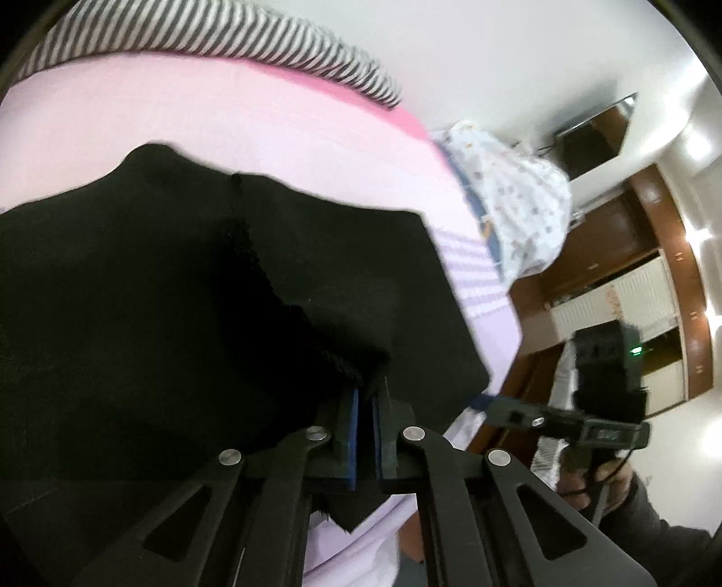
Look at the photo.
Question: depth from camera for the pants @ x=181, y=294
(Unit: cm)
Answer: 11.2

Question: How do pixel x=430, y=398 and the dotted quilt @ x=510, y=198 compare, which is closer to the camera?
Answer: pixel x=430, y=398

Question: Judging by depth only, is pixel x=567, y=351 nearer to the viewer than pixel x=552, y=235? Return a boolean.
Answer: False

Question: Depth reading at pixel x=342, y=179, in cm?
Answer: 27.1

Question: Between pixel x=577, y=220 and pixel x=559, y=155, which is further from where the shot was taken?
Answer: pixel x=577, y=220

